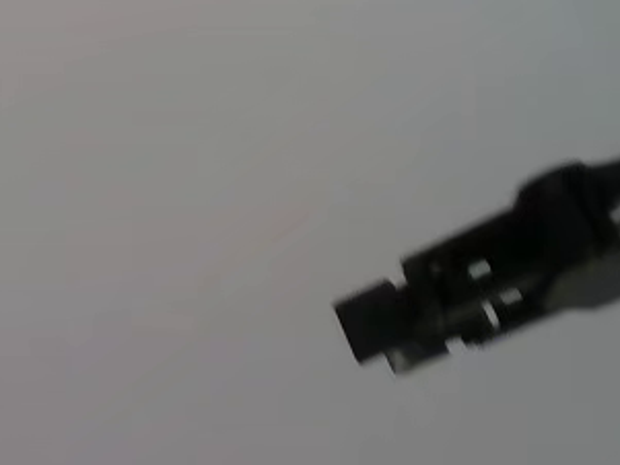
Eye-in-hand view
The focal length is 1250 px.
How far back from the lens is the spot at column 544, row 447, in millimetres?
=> Approximately 668 millimetres.
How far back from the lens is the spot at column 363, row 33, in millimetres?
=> Approximately 729 millimetres.
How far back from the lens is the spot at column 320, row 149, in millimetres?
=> Approximately 700 millimetres.
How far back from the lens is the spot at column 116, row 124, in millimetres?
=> Approximately 682 millimetres.
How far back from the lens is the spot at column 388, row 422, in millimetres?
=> Approximately 657 millimetres.
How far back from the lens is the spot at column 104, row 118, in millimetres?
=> Approximately 682 millimetres.
